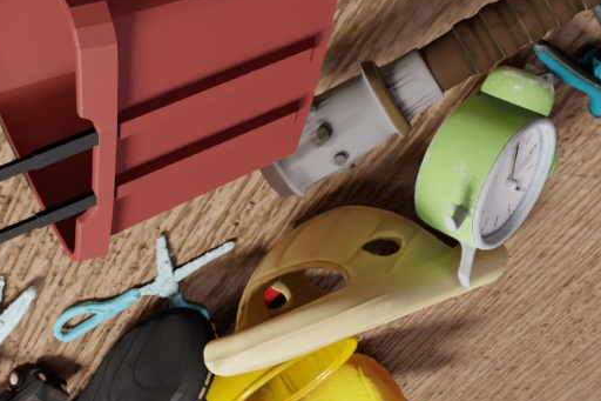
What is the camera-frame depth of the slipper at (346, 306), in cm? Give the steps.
Edge pixels: (204, 363), (504, 248)
Actual span across the view ≈ 19.7 cm
Apparent span = √((504 − 204)² + (363 − 248)²) = 321 px
Focal length ≈ 1080 px
Distance from the camera = focal length × actual span / apparent span = 1080 × 19.7 / 321 = 66.3 cm
